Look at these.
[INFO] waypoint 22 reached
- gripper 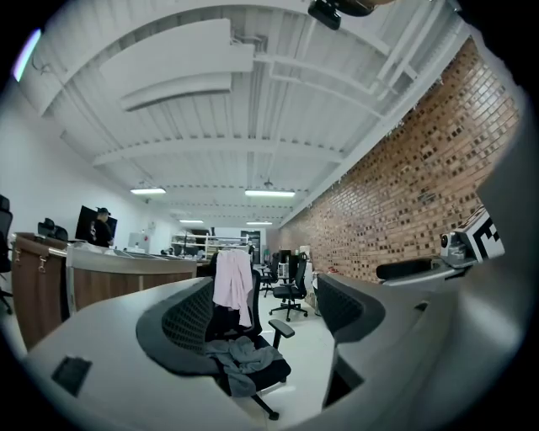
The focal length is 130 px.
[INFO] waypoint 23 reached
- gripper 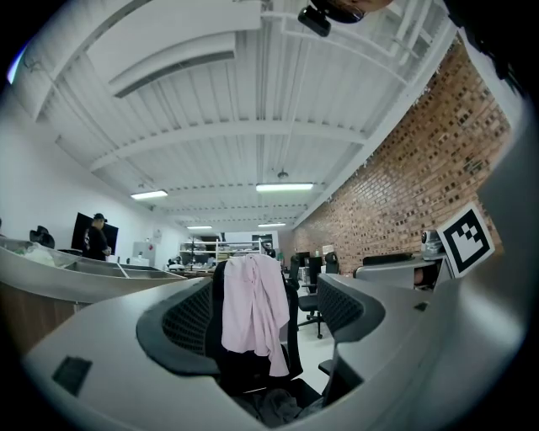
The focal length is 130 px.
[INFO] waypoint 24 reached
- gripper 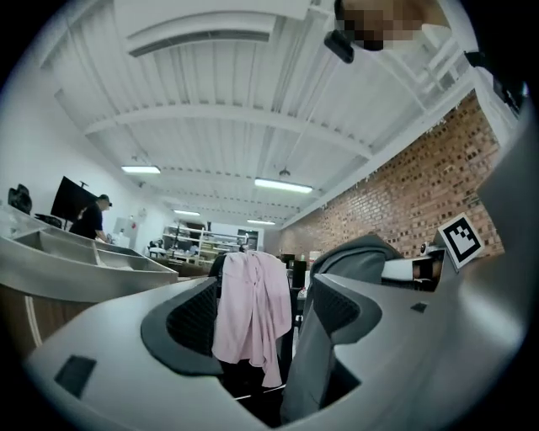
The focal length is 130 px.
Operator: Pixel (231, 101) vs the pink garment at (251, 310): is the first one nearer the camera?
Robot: no
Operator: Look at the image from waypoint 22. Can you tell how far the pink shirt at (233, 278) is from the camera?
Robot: approx. 2.9 ft
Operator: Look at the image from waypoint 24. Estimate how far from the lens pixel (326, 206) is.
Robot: approx. 9.6 ft
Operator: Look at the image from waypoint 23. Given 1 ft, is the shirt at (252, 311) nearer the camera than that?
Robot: no
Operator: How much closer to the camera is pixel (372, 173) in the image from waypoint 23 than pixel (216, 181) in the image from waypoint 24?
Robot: 4.6 ft
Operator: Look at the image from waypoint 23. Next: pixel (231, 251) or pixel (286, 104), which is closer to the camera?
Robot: pixel (286, 104)
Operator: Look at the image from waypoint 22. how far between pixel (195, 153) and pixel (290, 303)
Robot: approx. 11.0 ft
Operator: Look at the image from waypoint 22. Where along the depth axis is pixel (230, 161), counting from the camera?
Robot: approx. 8.0 ft
